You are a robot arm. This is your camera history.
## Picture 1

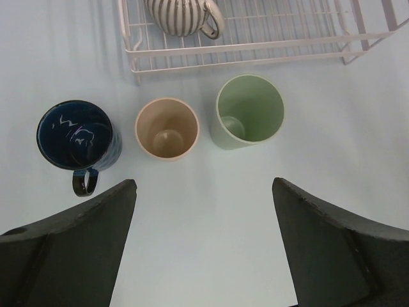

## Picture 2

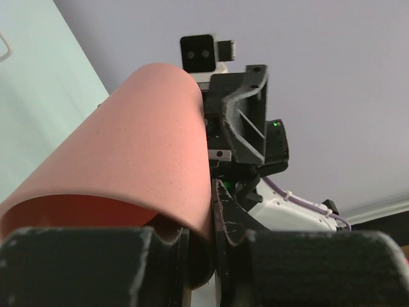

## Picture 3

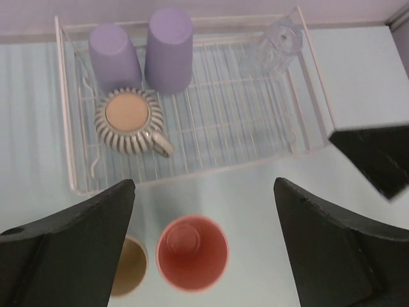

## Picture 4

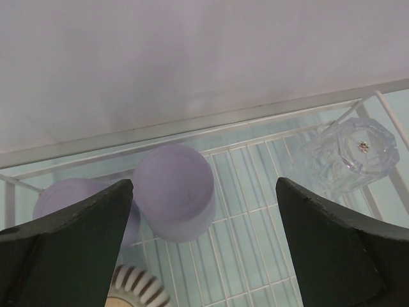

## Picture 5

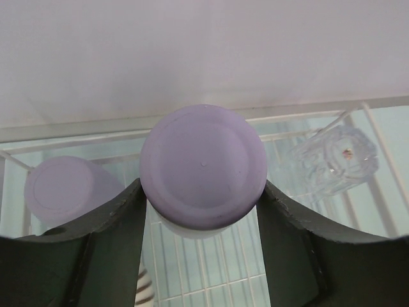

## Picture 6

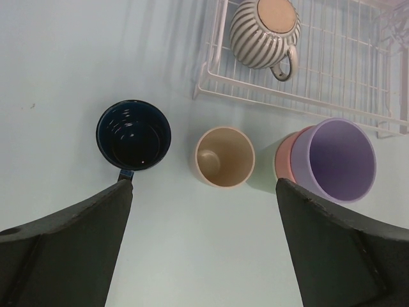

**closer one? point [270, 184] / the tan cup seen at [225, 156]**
point [270, 184]

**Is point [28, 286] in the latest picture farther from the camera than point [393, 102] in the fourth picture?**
No.

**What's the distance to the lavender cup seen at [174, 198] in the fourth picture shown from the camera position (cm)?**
18.0

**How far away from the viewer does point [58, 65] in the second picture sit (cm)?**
55.1

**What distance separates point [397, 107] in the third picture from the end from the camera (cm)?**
42.5

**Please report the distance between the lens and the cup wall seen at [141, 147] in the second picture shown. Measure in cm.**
9.3

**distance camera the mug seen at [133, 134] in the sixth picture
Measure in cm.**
37.9

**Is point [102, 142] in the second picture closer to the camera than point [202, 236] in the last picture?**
Yes.

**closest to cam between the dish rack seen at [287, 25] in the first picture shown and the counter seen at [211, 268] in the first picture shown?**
counter

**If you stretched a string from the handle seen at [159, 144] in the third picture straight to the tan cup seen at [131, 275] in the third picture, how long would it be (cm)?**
20.5

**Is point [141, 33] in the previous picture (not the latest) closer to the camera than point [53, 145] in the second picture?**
Yes.

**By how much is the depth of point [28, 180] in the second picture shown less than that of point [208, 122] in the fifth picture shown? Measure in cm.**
3.8

